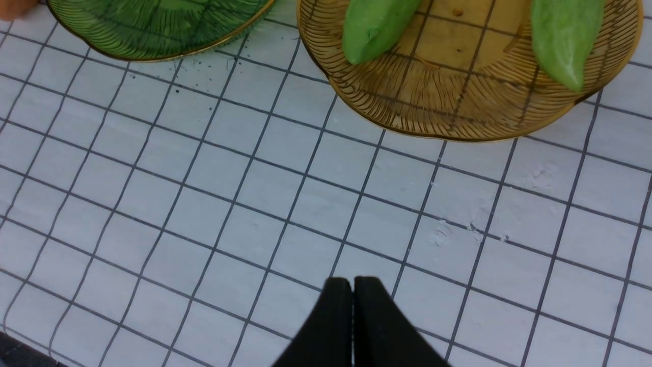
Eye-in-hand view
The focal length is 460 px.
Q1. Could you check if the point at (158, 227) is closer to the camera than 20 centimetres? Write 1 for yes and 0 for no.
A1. 0

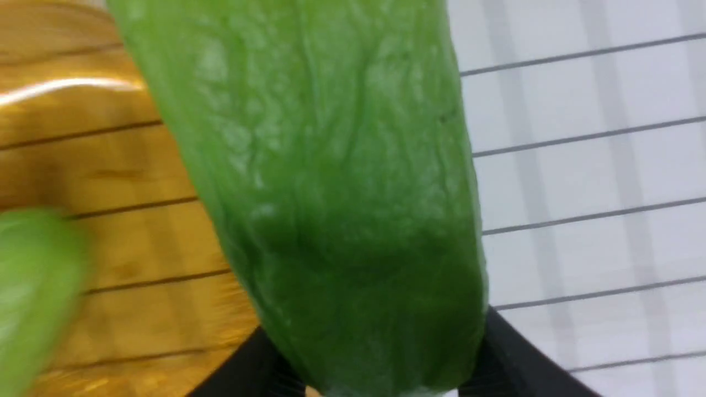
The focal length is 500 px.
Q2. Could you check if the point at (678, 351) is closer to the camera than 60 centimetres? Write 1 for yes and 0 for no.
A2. 1

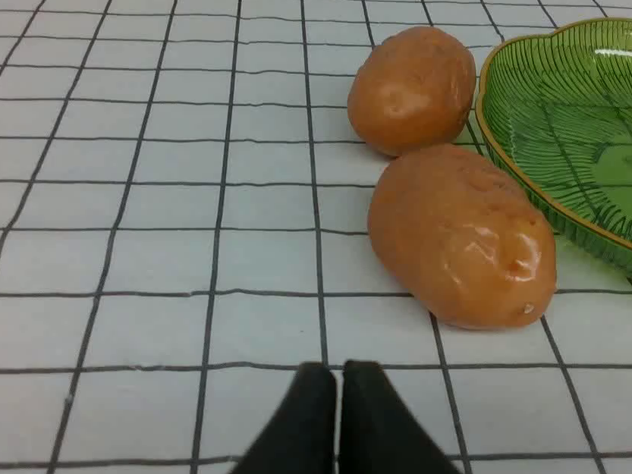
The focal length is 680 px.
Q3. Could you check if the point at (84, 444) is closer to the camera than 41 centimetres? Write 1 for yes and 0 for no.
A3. 1

